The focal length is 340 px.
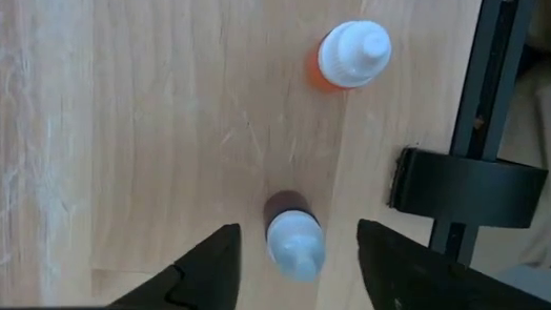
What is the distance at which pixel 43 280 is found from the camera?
0.454 ft

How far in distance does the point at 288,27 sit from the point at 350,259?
0.096 metres

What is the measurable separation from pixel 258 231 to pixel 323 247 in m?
0.043

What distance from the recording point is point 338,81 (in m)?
0.102

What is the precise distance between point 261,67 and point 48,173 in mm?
93

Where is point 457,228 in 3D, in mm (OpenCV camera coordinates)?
(76, 31, 141)

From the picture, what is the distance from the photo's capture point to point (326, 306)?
147 mm

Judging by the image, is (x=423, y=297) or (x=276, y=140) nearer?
(x=423, y=297)

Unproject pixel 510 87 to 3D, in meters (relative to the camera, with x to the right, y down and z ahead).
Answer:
(0.091, -0.026, 0.134)

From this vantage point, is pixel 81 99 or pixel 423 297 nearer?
pixel 423 297

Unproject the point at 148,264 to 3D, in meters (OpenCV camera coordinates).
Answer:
(-0.053, 0.046, 0.140)

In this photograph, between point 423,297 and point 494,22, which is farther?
point 494,22

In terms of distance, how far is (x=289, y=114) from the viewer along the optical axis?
0.430 ft

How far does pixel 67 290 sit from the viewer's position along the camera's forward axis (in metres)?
0.140

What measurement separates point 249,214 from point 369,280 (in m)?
0.058

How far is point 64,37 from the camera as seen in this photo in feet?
0.398

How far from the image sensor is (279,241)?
0.101 meters

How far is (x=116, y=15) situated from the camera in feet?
0.397

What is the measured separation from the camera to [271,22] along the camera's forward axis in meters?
0.124

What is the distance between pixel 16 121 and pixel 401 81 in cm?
14.6

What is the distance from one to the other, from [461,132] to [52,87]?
0.513ft
